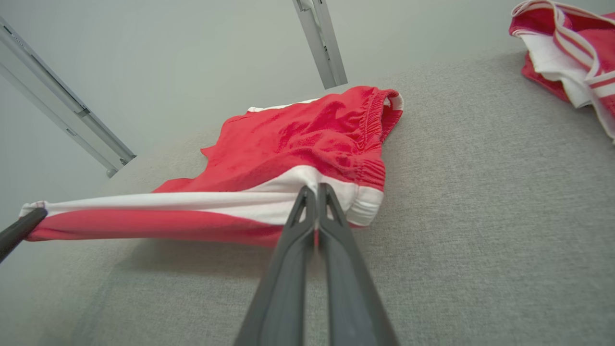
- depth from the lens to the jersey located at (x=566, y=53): 0.196 m
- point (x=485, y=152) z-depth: 0.189 m
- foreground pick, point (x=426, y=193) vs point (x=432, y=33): point (x=426, y=193)
